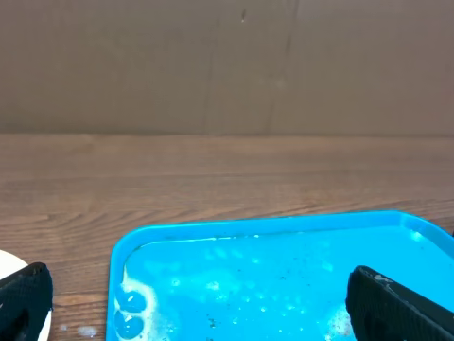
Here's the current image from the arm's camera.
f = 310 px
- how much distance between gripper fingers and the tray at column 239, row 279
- 23.1 cm
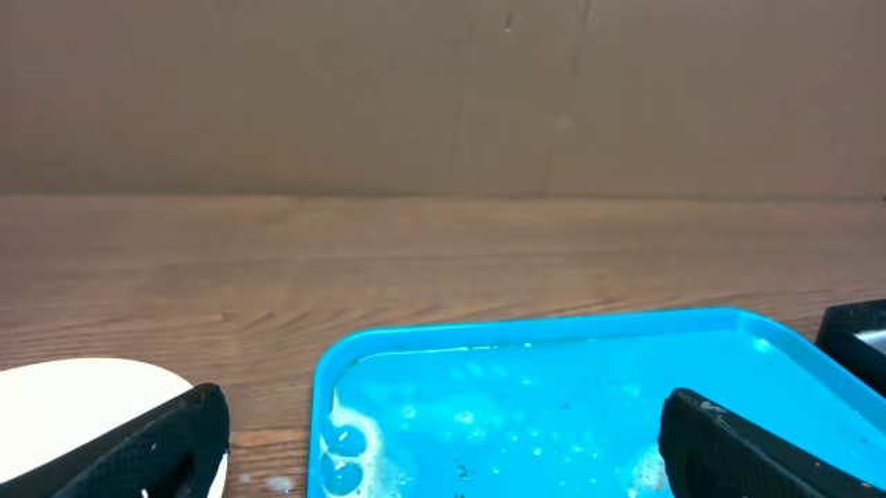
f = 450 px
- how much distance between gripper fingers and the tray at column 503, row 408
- 23.1 cm
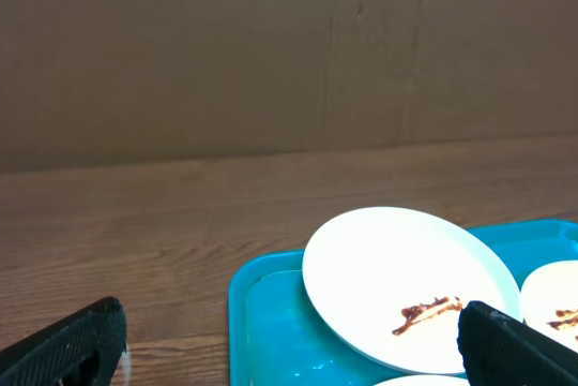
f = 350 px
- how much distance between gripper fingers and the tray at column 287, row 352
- 19.8 cm
